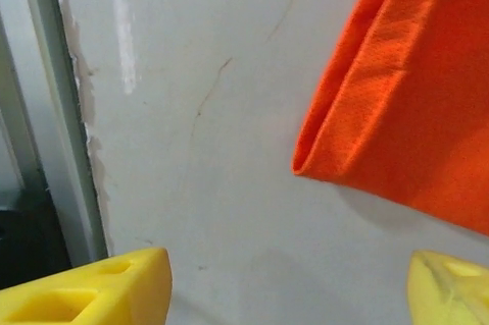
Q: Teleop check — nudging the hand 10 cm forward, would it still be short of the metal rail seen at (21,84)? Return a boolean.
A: false
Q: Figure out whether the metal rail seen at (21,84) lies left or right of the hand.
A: left
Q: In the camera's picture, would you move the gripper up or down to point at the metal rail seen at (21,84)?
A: up
